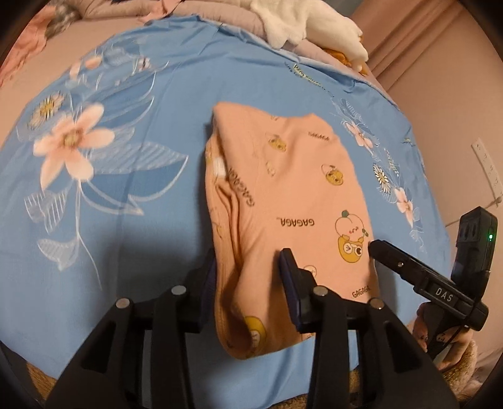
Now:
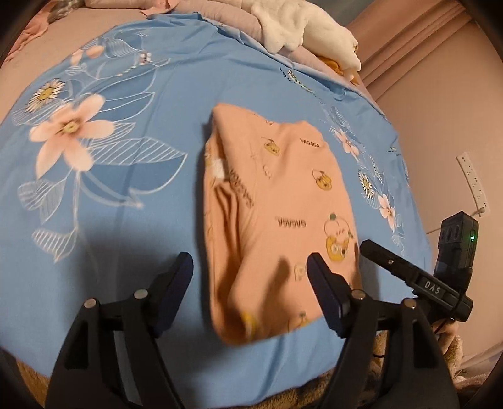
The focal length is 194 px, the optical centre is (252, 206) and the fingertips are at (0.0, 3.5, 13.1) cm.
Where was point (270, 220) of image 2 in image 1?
[273, 220]
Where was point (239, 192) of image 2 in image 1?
[238, 191]
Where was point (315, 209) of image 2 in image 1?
[324, 206]
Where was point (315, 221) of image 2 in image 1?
[325, 220]
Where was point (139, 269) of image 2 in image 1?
[140, 276]
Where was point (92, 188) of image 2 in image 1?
[93, 197]
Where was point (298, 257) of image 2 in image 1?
[306, 259]
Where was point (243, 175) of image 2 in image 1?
[242, 174]
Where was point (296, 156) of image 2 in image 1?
[304, 151]
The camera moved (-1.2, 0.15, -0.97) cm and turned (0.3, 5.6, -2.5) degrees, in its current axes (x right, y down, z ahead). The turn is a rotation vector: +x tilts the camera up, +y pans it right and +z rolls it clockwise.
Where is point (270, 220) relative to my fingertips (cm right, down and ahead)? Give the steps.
Match in image 1: (273, 220)
Lens distortion: small
With the camera's turn undone = (273, 220) rotated by (-0.3, -5.6, 2.5) degrees = (253, 221)
Parallax in x = 253 − 270 = -17 px
Pixels from centre = 253 − 252 = 1 px
Depth = (focal length × move right − pixels from centre × move ahead) ÷ parallax = (194 × (-1.2) − 1 × (-0.97)) ÷ (-17) = (-232.8 − (-0.97)) ÷ (-17) = -231.83 ÷ (-17) = 13.6 cm
Right of the camera = (x − centre x) × depth ÷ focal length = (270 − 252) × 13.6 ÷ 194 = 1.3 cm
Down from the camera = (y − centre y) × depth ÷ focal length = (220 − 206) × 13.6 ÷ 194 = 1.0 cm
Offset = (right, down, depth) − fingertips = (1.3, 1.0, 13.6) − (0.0, 3.5, 13.1) = (1.3, -2.5, 0.5) cm
Is that point where the fingertips would close? no
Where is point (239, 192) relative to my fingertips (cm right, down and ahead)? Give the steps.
Match in image 1: (238, 191)
Lens distortion: small
With the camera's turn undone = (238, 191) rotated by (-0.3, -5.6, 2.5) degrees = (219, 191)
Parallax in x = 219 − 239 = -20 px
Pixels from centre = 219 − 252 = -33 px
Depth = (focal length × move right − pixels from centre × move ahead) ÷ parallax = (194 × (-1.2) − (-33) × (-0.97)) ÷ (-20) = (-232.8 − 32.01) ÷ (-20) = -264.81 ÷ (-20) = 13.2 cm
Right of the camera = (x − centre x) × depth ÷ focal length = (239 − 252) × 13.2 ÷ 194 = -0.9 cm
Down from the camera = (y − centre y) × depth ÷ focal length = (192 − 206) × 13.2 ÷ 194 = -1.0 cm
Offset = (right, down, depth) − fingertips = (-0.9, -1.0, 13.2) − (0.0, 3.5, 13.1) = (-0.9, -4.5, 0.1) cm
Is that point where the fingertips would close? no
